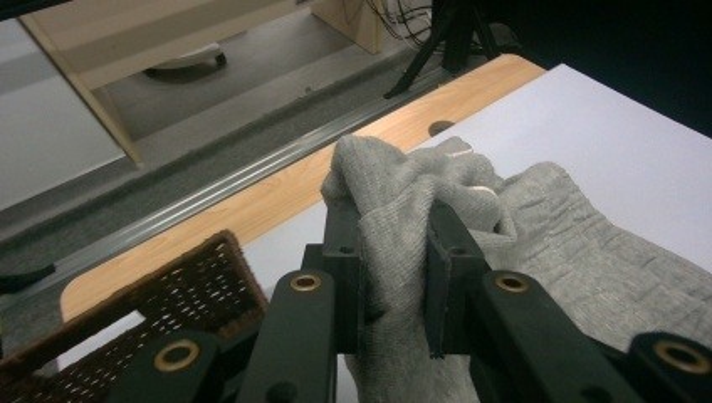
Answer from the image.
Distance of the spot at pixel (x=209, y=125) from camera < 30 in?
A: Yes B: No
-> B
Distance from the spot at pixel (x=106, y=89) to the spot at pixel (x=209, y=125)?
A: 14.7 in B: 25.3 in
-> B
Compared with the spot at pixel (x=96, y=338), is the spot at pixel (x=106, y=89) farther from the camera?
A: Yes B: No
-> A
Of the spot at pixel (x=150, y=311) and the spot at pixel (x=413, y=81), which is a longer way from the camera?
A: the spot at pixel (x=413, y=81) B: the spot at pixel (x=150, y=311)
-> A
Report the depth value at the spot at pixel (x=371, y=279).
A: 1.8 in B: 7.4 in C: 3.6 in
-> C
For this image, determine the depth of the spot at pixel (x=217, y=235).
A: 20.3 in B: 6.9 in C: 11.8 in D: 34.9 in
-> C
